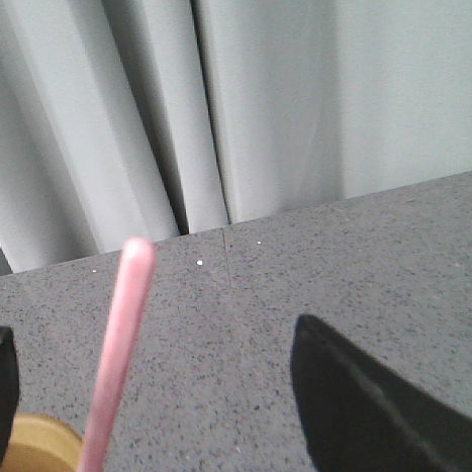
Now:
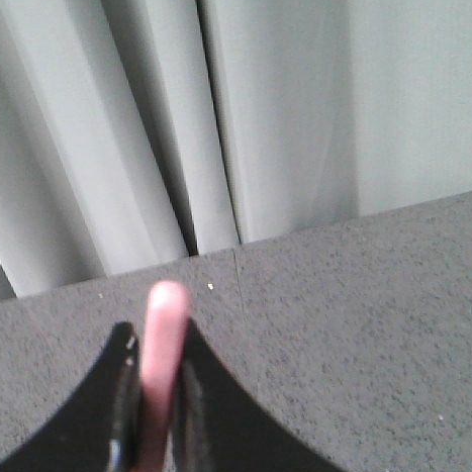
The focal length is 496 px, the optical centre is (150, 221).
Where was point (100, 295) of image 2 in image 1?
[94, 271]
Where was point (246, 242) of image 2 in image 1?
[235, 222]
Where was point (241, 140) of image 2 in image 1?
[231, 123]
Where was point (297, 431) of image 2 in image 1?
[276, 391]
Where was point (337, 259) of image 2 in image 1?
[320, 238]
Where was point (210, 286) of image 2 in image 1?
[200, 262]
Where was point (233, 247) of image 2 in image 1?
[223, 226]
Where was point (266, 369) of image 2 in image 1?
[249, 337]
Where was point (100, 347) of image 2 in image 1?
[92, 317]
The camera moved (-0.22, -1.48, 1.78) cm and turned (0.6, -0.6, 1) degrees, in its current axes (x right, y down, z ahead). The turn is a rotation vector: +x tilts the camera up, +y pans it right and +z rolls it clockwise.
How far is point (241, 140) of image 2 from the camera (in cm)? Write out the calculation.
Same point in image 1: (231, 123)
Lens distortion: small
Corrected for the turn = (231, 123) rotated by (-0.6, 0.6, -1) degrees = (234, 127)
Parallax in y = 127 - 140 = -13 px
Pixels from centre = 127 - 221 = -94 px
Depth = (focal length * move down - pixels from centre * move ahead) / parallax = (496 * (-1.48) - (-94) * 1.78) / (-13) = (-734.08 - (-167.32)) / (-13) = -566.76 / (-13) = 43.6 cm
